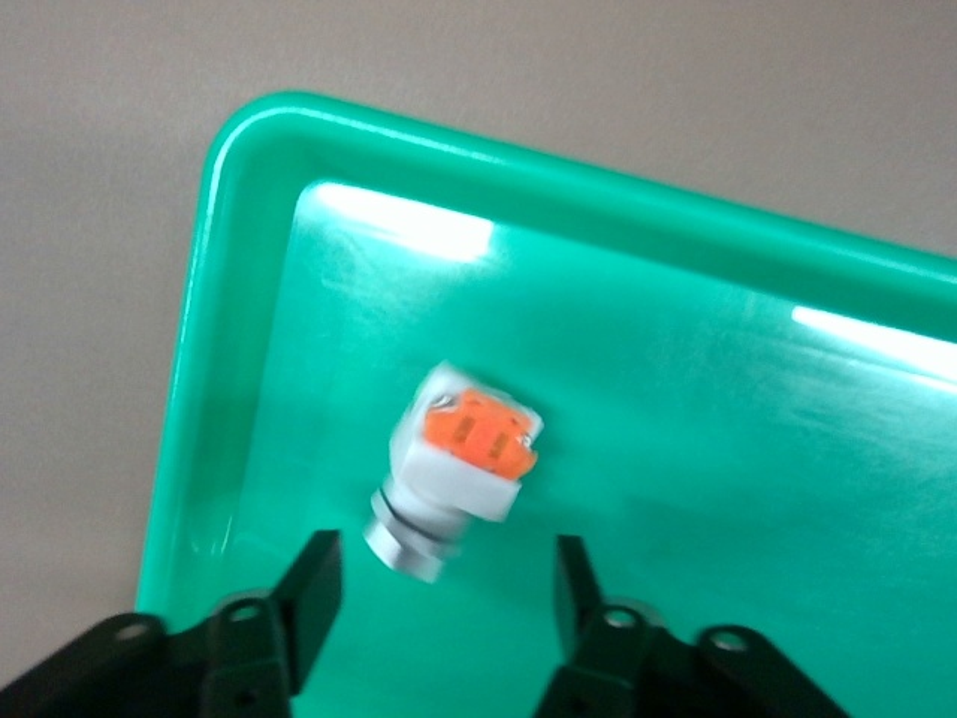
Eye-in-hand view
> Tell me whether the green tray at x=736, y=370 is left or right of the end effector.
right
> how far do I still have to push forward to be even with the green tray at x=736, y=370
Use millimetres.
36 millimetres
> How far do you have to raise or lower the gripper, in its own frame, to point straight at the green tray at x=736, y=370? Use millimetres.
58 millimetres up
